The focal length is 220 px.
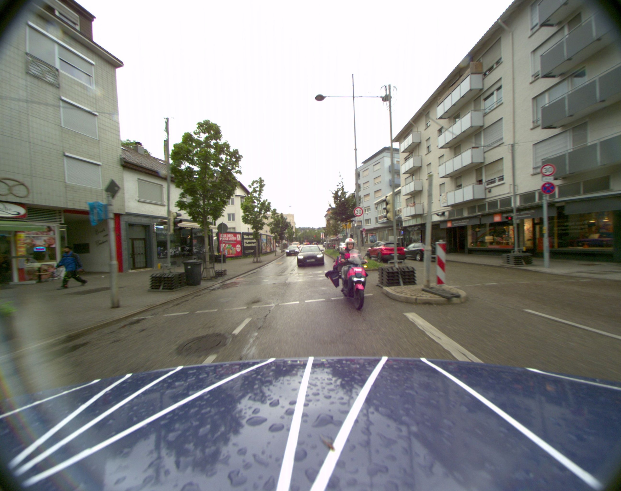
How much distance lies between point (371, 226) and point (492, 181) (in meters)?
31.3

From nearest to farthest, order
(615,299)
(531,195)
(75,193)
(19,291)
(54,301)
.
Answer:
(615,299) → (54,301) → (19,291) → (75,193) → (531,195)

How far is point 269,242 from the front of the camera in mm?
34810

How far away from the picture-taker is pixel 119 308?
632 centimetres

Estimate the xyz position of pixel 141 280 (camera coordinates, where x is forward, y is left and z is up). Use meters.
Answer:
(11.35, 8.86, -1.69)

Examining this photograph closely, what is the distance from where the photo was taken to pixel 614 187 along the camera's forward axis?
10065 mm

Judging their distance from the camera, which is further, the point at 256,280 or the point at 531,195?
the point at 531,195

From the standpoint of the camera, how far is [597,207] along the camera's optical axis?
9522mm

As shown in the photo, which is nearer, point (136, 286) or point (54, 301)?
point (54, 301)

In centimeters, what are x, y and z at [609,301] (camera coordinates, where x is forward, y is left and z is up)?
(560, -764, -136)

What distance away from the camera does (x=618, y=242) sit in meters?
10.1

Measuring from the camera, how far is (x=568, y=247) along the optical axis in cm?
1466

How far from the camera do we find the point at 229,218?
189 ft

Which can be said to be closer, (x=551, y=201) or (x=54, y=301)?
(x=54, y=301)

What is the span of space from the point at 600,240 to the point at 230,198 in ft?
66.1

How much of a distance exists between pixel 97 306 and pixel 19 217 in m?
7.61

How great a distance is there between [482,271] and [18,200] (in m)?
21.7

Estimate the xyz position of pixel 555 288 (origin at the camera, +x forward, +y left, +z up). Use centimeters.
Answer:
(707, -790, -131)

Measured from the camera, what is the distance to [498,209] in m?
16.2

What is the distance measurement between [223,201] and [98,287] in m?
6.60

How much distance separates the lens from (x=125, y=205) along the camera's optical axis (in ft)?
45.0

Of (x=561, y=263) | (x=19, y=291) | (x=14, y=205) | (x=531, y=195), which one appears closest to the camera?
(x=19, y=291)

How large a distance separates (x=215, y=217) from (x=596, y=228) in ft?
70.4
